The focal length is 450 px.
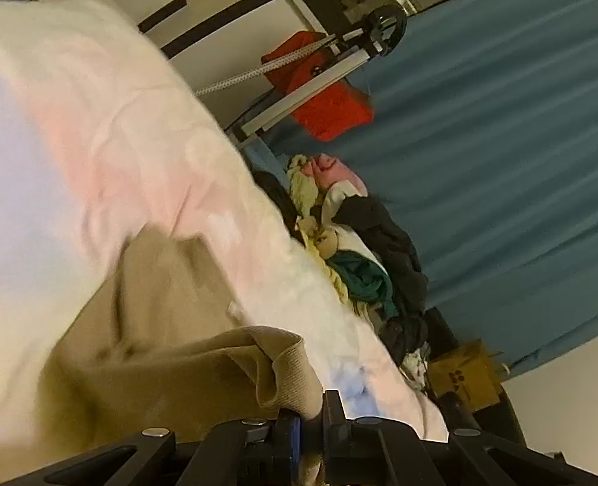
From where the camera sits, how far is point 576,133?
1.56 meters

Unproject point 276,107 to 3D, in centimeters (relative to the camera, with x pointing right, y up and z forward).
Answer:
(-6.3, 36.6, 118.4)

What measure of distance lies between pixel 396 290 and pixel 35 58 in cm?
128.8

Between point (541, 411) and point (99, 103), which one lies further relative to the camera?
point (541, 411)

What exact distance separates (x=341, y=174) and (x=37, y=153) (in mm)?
1263

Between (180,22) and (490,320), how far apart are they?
1.73 m

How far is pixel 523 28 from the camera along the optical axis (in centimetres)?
142.9

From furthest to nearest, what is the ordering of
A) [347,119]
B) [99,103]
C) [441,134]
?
[441,134] → [347,119] → [99,103]

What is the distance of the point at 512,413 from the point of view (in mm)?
1764

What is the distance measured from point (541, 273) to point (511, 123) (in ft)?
2.22

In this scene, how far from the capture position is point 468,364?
1.74 metres

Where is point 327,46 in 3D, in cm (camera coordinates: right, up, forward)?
(7.5, 55.4, 118.2)

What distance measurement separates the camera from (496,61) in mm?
1525

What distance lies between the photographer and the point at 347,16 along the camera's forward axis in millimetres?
1664

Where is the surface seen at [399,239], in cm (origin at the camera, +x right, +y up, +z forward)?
(32.5, 1.6, 144.6)

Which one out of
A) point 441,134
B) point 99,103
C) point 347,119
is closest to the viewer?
point 99,103

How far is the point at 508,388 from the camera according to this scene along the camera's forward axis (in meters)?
1.95

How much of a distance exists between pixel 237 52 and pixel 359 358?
1.37 meters

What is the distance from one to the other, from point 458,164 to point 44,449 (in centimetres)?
171.6

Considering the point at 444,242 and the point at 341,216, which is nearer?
the point at 341,216

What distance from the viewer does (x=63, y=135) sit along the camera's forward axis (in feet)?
1.18

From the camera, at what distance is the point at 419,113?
1627mm

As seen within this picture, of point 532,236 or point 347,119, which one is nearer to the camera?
point 347,119
